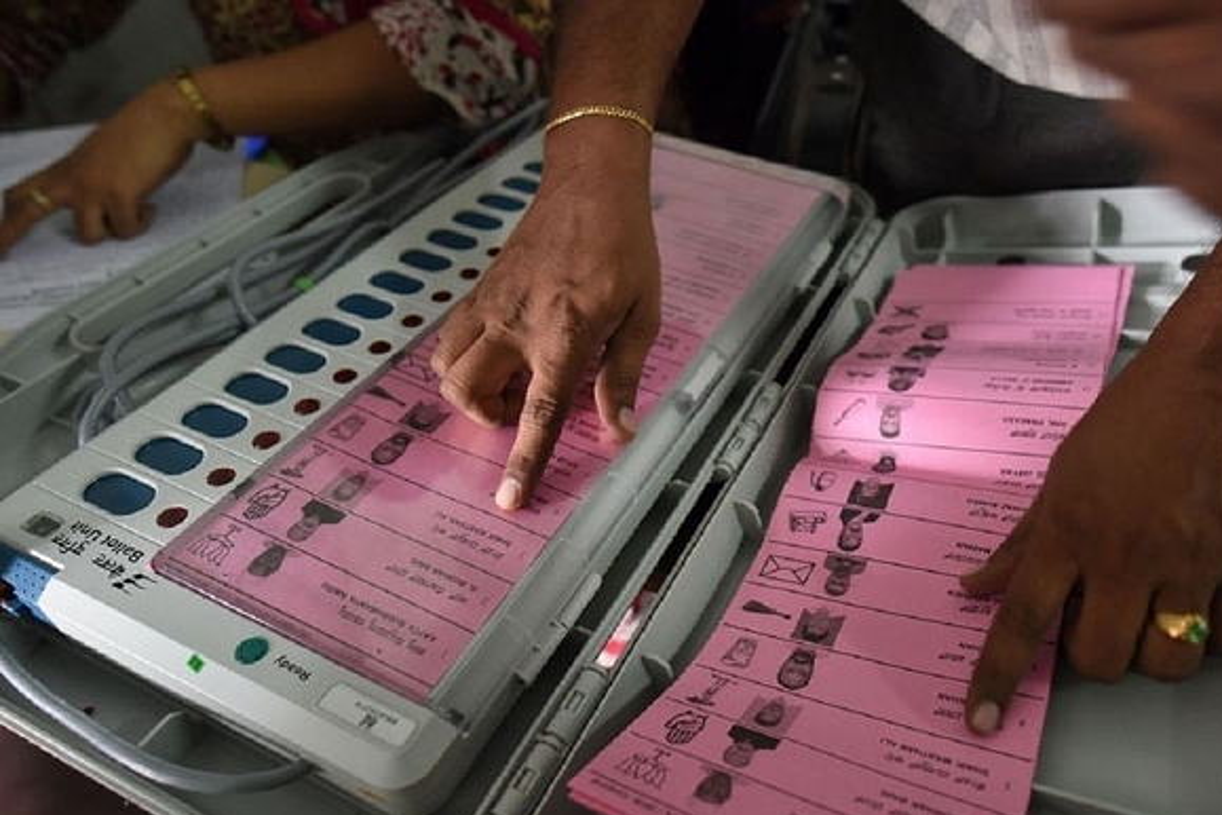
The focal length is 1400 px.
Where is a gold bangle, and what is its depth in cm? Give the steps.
Pixel: (600, 112)
Endpoints: (545, 125), (646, 117)
Apparent span = sqrt((646 - 545)**2 + (125 - 117)**2) = 101 px
True span ~ 6.0 cm
Distance from the camera = focal length * true span / apparent span = 1400 * 6.0 / 101 = 83.2 cm
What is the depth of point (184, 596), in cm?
66.6
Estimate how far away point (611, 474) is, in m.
0.725
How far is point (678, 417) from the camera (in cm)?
76.7
